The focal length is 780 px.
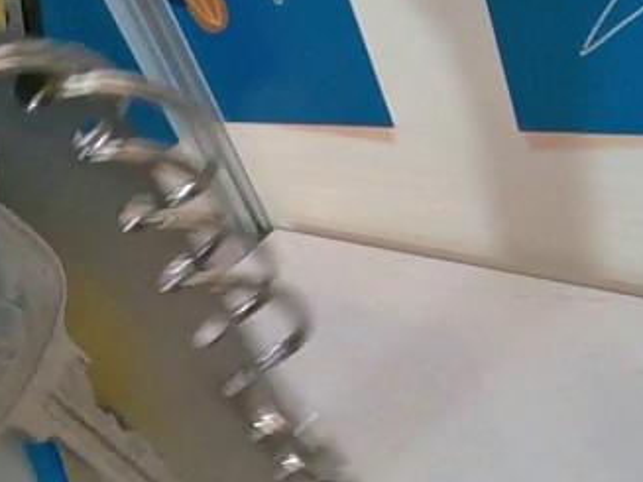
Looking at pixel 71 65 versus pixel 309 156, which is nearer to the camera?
pixel 71 65

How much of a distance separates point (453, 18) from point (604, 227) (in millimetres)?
193

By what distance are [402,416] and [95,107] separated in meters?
0.54

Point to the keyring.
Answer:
[24, 349]

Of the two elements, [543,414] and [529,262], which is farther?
[529,262]

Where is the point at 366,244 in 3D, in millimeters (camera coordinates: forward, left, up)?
(821, -45, -6)

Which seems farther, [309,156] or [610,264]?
[309,156]

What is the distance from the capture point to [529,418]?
0.54 metres

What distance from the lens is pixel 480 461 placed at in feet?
1.73

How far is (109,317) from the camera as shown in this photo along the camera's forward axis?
0.09 metres

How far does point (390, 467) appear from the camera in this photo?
551 mm

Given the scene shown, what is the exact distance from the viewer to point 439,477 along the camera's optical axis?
1.732ft

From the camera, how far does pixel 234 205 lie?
925 mm

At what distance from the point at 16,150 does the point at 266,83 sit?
720 millimetres

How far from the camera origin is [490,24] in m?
0.57

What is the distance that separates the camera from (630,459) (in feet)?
1.61

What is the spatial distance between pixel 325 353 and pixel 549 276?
0.20m

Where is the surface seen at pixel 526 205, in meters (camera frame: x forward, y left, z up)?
(0.652, -0.163, 0.027)
